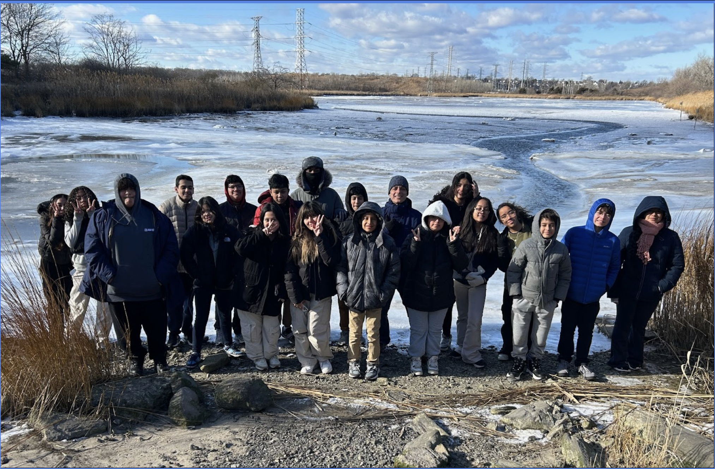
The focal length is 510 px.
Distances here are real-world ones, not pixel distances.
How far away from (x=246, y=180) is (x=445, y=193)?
7.39 meters

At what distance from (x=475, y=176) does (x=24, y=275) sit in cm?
1032

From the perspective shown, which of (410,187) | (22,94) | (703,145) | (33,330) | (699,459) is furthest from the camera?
(22,94)

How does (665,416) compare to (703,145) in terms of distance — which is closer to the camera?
(665,416)

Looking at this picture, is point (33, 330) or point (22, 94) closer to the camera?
point (33, 330)

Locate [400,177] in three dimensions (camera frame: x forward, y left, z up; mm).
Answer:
(4824, -400, 540)

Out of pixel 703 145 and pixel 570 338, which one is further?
pixel 703 145

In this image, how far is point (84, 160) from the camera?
13.3m

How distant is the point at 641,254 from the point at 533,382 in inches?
55.2

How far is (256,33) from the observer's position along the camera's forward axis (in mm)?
53188

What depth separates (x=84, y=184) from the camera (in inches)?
409

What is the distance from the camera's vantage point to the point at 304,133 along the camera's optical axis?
69.6 feet

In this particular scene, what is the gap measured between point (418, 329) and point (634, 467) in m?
1.88

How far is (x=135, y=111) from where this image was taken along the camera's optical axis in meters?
26.1

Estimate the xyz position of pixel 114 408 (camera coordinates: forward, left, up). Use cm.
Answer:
(347, 165, -118)

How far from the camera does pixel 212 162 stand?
13641 millimetres

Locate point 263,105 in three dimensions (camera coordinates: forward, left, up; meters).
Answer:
(34.00, 6.26, 8.54)

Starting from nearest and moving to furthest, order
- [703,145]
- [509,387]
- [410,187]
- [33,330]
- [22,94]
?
[33,330], [509,387], [410,187], [703,145], [22,94]

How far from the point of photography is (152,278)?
4016 millimetres

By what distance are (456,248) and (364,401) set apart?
4.59ft

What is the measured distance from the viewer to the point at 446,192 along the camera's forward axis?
197 inches

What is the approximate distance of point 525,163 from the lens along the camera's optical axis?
1529 centimetres

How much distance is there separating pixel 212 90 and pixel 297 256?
3035cm
